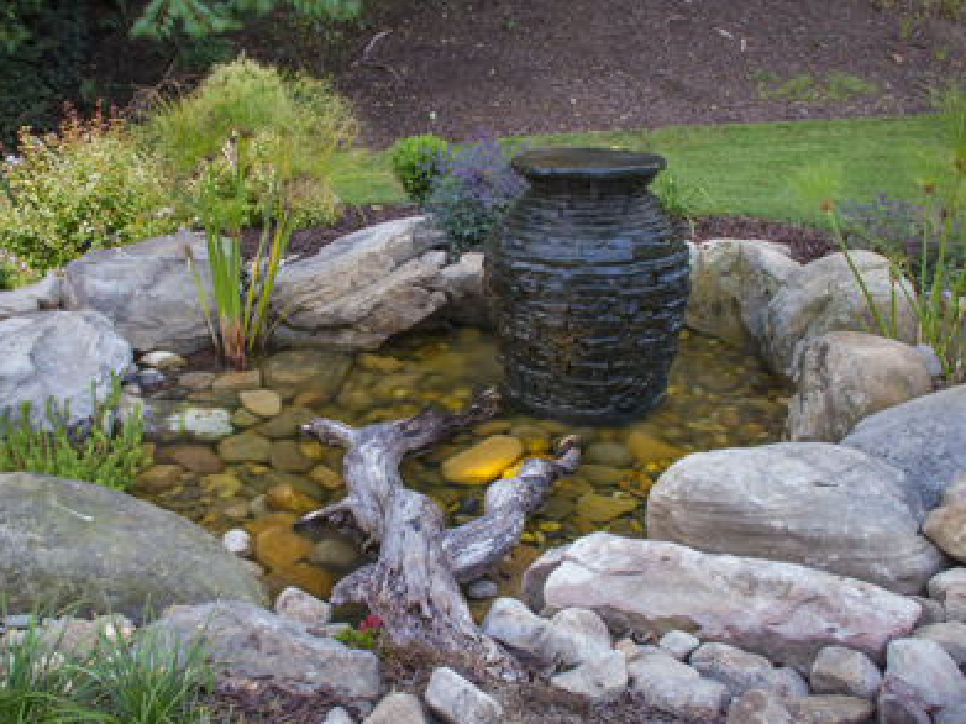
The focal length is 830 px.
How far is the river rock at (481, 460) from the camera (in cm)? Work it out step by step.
Opposite edges: (447, 481), (521, 442)
True span ≈ 38.1 cm
Apparent span = √((521 − 447)² + (481 − 442)²) = 84 px
Distance = focal length × true span ÷ apparent span = 830 × 38.1 ÷ 84 = 376.5 cm
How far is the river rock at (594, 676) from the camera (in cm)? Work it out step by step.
Opposite edges: (553, 686), (624, 654)
True span ≈ 20.4 cm
Apparent span = √((624 − 553)² + (686 − 654)²) = 78 px
Distance = focal length × true span ÷ apparent span = 830 × 20.4 ÷ 78 = 217.1 cm
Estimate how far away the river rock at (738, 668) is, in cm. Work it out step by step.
Opposite edges: (689, 657), (789, 691)
True span ≈ 28.8 cm
Apparent span = √((789 − 689)² + (691 − 657)²) = 106 px
Distance = focal length × true span ÷ apparent span = 830 × 28.8 ÷ 106 = 225.5 cm
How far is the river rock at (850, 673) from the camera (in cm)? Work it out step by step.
Opposite edges: (809, 674), (882, 674)
True span ≈ 18.9 cm
Apparent span = 882 − 809 = 73 px
Distance = focal length × true span ÷ apparent span = 830 × 18.9 ÷ 73 = 214.9 cm
